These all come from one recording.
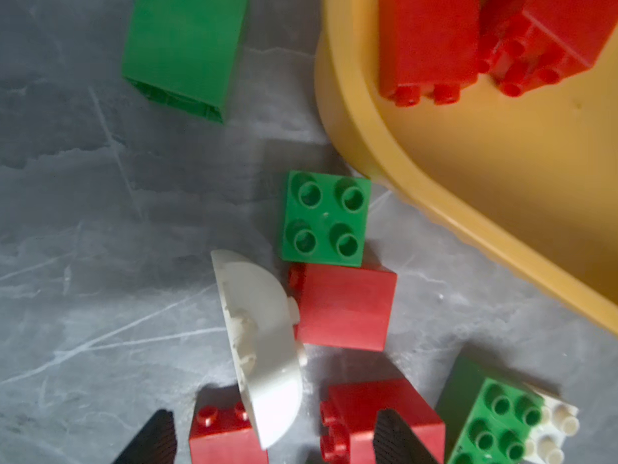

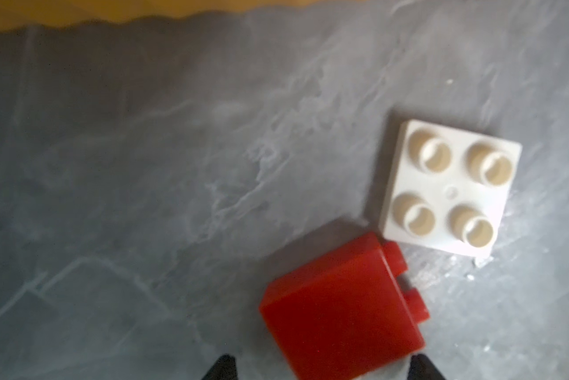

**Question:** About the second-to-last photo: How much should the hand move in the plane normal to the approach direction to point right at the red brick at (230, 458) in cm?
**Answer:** 2.0 to the left, 5.0 down

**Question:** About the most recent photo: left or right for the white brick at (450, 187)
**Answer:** right

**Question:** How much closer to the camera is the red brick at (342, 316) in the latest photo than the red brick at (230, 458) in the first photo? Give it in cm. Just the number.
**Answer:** 5.4

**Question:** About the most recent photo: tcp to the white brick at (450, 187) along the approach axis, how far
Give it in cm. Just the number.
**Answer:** 1.3

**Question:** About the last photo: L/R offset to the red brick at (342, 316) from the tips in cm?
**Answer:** 0.5 to the right

